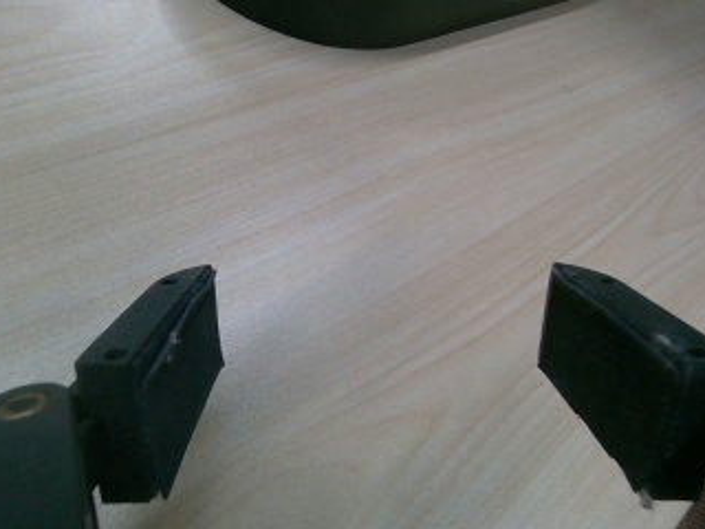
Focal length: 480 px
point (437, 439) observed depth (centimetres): 13.7
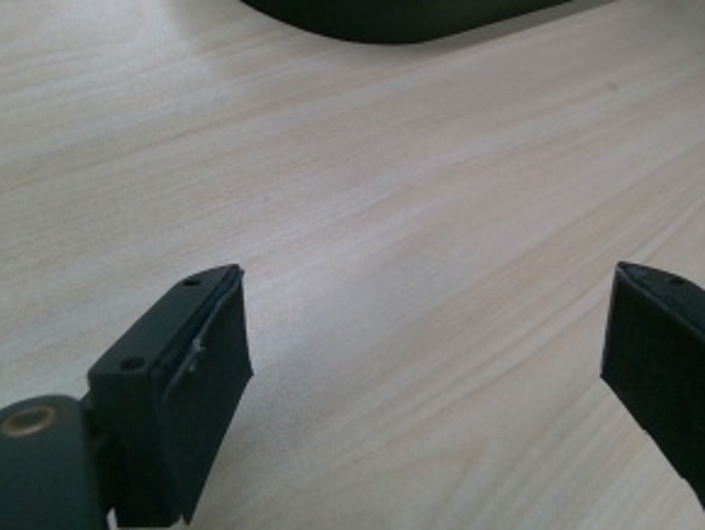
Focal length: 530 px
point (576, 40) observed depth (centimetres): 24.3
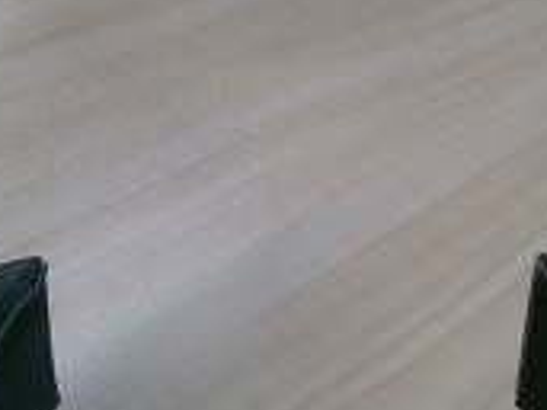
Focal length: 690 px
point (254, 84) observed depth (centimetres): 18.1
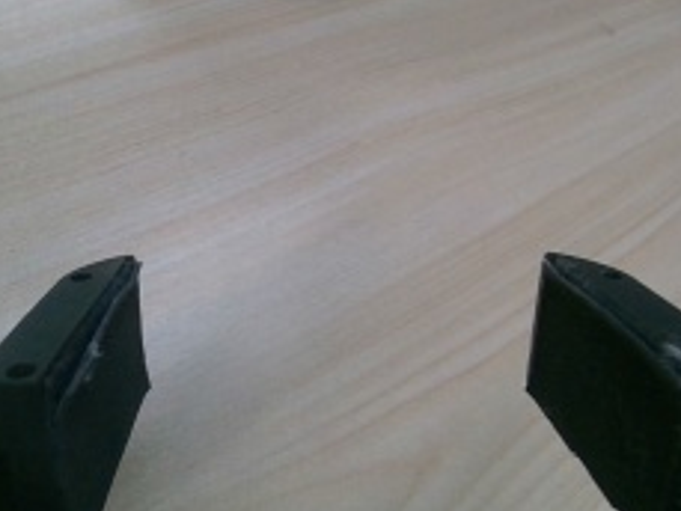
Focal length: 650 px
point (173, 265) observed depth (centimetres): 14.1
